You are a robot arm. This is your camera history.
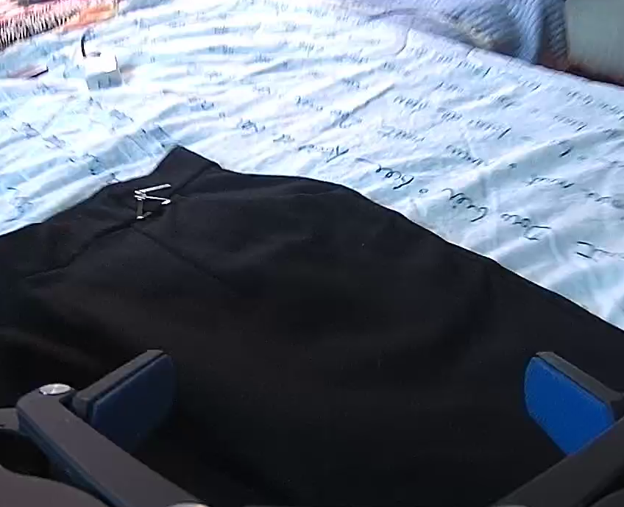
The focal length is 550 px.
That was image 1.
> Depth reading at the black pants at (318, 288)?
About 271 mm.
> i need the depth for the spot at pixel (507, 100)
About 487 mm.
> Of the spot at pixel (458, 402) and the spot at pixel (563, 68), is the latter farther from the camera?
Yep.
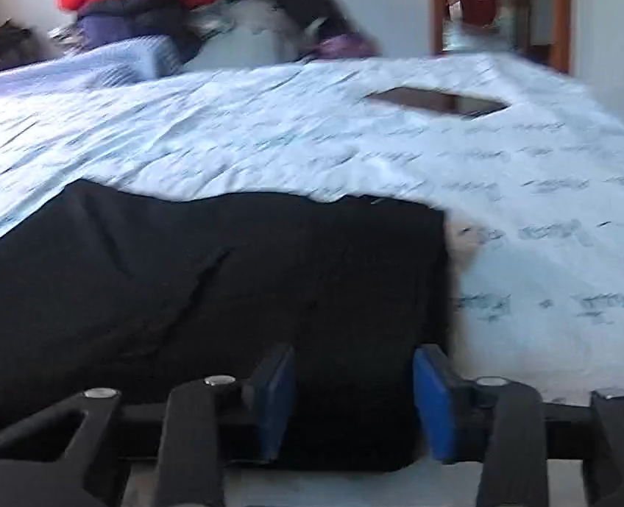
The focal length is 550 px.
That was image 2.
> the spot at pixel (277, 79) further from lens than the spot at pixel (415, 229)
Yep.
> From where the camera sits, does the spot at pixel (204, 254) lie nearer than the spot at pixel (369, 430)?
Nope.
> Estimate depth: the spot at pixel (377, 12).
About 2572 mm.
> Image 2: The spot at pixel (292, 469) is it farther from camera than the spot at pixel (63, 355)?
Nope.
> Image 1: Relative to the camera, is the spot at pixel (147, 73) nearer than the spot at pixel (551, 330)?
Nope.
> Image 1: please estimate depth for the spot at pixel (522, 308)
About 258 mm.
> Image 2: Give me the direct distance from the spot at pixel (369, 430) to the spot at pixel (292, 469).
About 30 mm.
